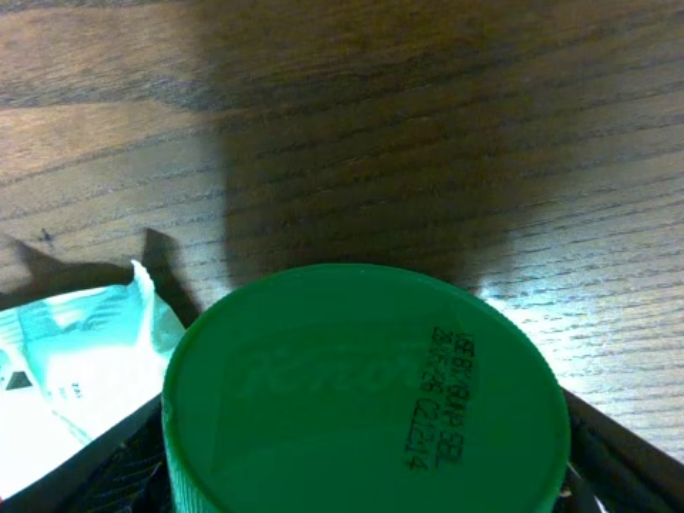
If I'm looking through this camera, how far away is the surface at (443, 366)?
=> about 7.9 cm
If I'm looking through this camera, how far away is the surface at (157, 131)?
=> about 9.8 cm
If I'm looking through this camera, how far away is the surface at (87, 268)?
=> about 11.8 cm
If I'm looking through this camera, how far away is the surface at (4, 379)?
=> about 11.2 cm
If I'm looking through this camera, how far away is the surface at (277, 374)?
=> about 7.7 cm
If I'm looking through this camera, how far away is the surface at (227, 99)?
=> about 9.3 cm
